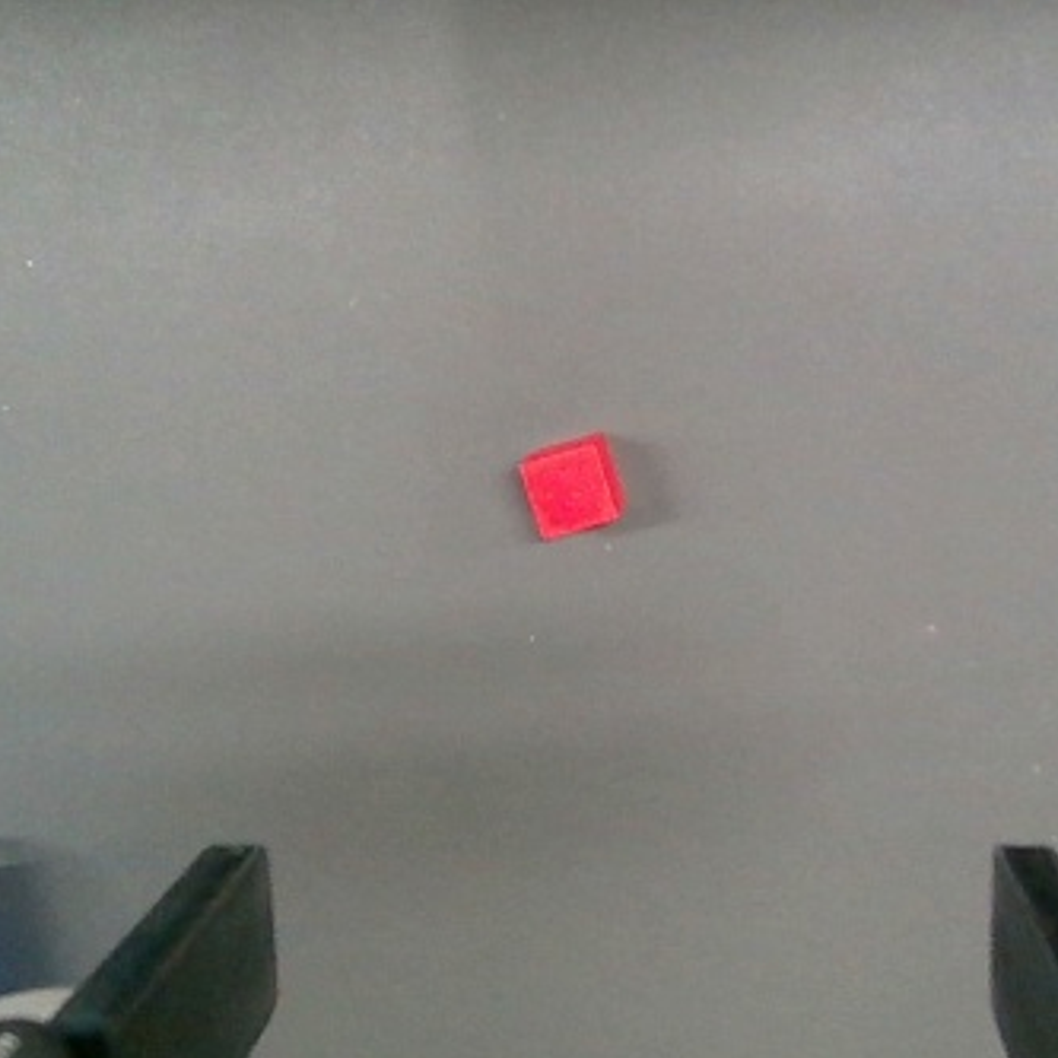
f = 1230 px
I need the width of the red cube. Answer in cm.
4.3 cm.
